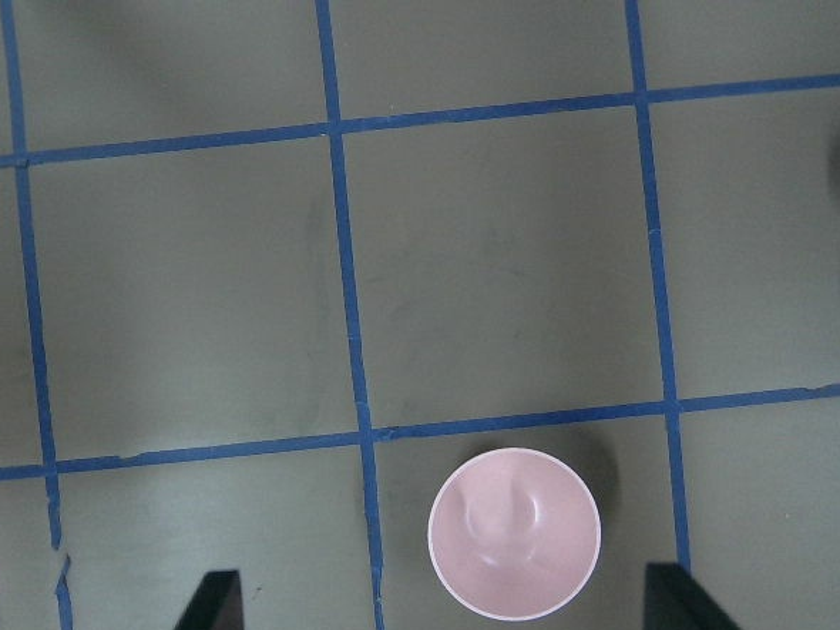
distance left right from fingers to the bowl at (516,530)? Roughly is fine.
Answer: 8 cm to the right to line up with the bowl at (516,530).
The bowl at (516,530): still ahead of the fingertips after they advance 20 cm in the direction they face? Answer yes or no.
Answer: yes
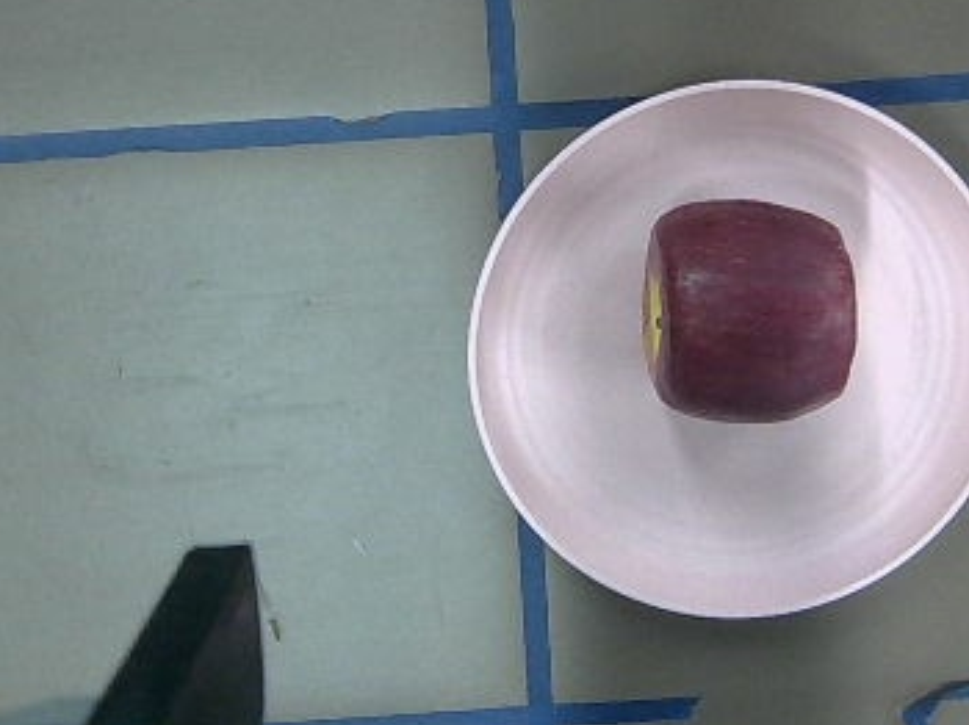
distance left right from fingers to the plate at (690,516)? Roughly is fine.
Answer: 3 cm to the right to line up with the plate.
The apple: still ahead of the fingertips after they advance 10 cm in the direction they face? Answer yes or no.
Answer: yes
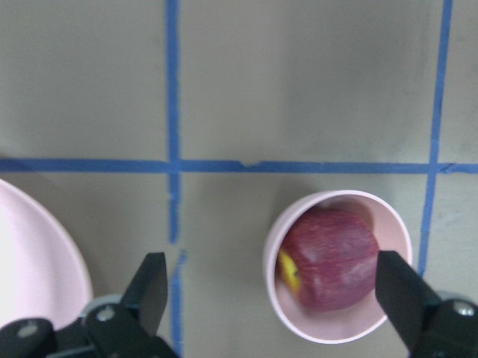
distance left right from fingers to the plate at (45,281)? Roughly is fine.
Answer: 16 cm to the left to line up with the plate at (45,281).
The bowl at (340,326): still ahead of the fingertips after they advance 8 cm in the direction they face? Answer yes or no.
Answer: yes
